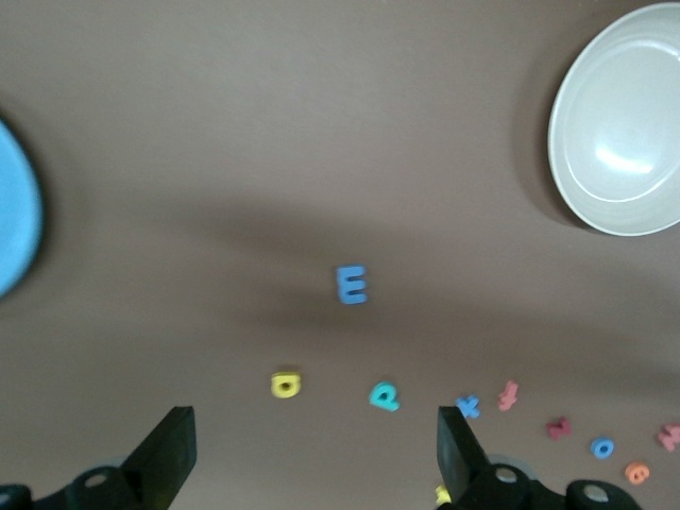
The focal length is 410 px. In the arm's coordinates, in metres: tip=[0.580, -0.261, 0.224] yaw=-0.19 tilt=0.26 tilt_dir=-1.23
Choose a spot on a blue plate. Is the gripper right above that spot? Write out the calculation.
Blue plate: at (16, 213)
Going straight down, the gripper lands at: (298, 252)
Gap right in the picture: about -0.220 m
Gap up in the picture: about 0.050 m
Picture right, in the arm's axes = (cos(yaw), sin(yaw)) = (cos(-0.19), sin(-0.19)) = (0.982, -0.189)
Picture up, in the arm's axes = (-sin(yaw), cos(yaw)) = (0.189, 0.982)
Move = gap right * picture right + gap up * picture up = -0.220 * (0.982, -0.189) + 0.050 * (0.189, 0.982) = (-0.207, 0.091) m
Target = tip + move = (0.580, -0.261) + (-0.207, 0.091) = (0.373, -0.170) m
Distance to move = sqrt((-0.207)^2 + 0.091^2) = 0.226 m
Lined up (within 0.02 m)? 0.226 >= 0.02, so no
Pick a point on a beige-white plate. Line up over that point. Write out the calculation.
Beige-white plate: at (627, 133)
Going straight down, the gripper lands at: (298, 252)
Gap right in the picture: about 0.317 m
Gap up in the picture: about 0.101 m
Picture right, in the arm's axes = (cos(yaw), sin(yaw)) = (cos(-0.19), sin(-0.19)) = (0.982, -0.189)
Picture up, in the arm's axes = (-sin(yaw), cos(yaw)) = (0.189, 0.982)
Move = gap right * picture right + gap up * picture up = 0.317 * (0.982, -0.189) + 0.101 * (0.189, 0.982) = (0.330, 0.039) m
Target = tip + move = (0.580, -0.261) + (0.330, 0.039) = (0.910, -0.222) m
Distance to move = sqrt(0.330^2 + 0.039^2) = 0.332 m
Lined up before the move (within 0.02 m)? 0.332 >= 0.02, so no
